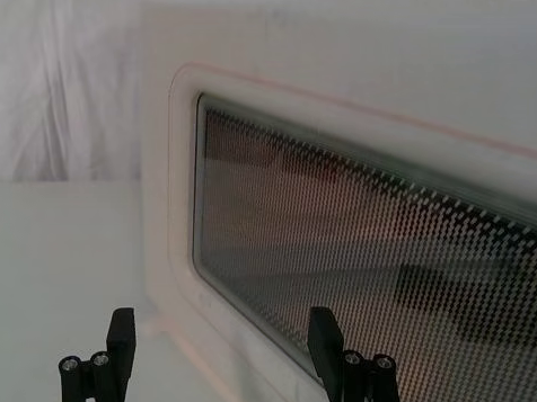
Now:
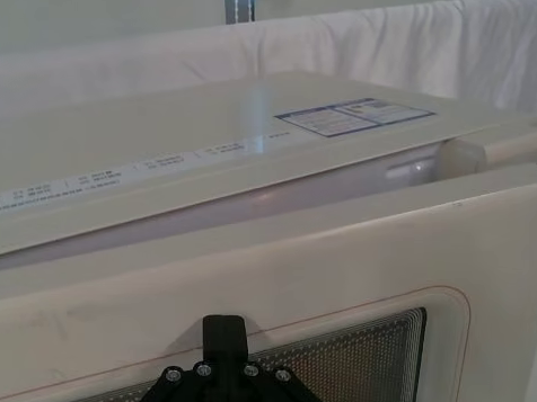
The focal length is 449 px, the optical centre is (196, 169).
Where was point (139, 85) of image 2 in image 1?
out of view
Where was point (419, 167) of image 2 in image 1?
out of view
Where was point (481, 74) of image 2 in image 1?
out of view
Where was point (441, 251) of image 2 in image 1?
out of view
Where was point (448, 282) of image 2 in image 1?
out of view
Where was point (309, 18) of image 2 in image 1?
out of view
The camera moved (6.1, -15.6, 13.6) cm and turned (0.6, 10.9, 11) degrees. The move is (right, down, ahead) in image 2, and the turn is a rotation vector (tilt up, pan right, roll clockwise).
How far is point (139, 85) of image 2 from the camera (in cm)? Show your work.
Match in image 1: out of view, so can't triangulate
Depth by eye ≈ 52.8 cm
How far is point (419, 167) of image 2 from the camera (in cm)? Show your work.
Match in image 1: out of view, so can't triangulate
Depth by eye ≈ 26.1 cm
